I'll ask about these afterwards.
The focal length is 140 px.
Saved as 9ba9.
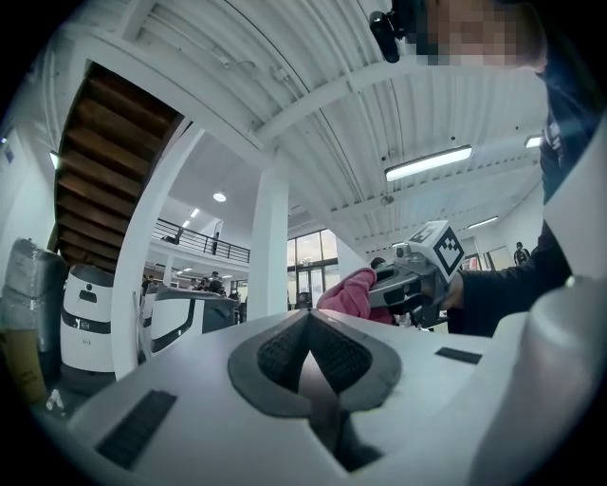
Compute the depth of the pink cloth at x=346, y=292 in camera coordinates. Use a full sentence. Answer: The z-distance from the camera to the pink cloth at x=346, y=292 is 0.19 metres.
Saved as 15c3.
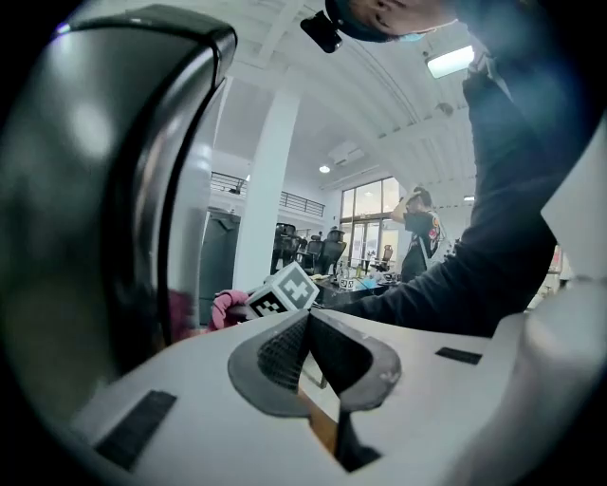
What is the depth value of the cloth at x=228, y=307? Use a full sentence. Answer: The z-distance from the camera to the cloth at x=228, y=307 is 0.25 metres.
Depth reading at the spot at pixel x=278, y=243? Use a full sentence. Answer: The photo places the spot at pixel x=278, y=243 at a depth of 2.08 metres.
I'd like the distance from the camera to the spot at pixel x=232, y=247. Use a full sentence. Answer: The depth of the spot at pixel x=232, y=247 is 1.21 metres.
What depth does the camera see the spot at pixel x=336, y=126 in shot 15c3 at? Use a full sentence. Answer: In camera coordinates, the spot at pixel x=336, y=126 in shot 15c3 has a depth of 1.57 metres.
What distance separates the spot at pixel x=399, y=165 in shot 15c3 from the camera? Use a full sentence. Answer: The distance from the camera to the spot at pixel x=399, y=165 in shot 15c3 is 2.25 metres.
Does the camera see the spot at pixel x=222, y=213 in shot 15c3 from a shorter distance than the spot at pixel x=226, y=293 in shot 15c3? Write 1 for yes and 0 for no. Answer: 0
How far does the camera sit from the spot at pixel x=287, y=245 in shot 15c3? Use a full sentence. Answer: The z-distance from the camera to the spot at pixel x=287, y=245 in shot 15c3 is 2.12 metres.
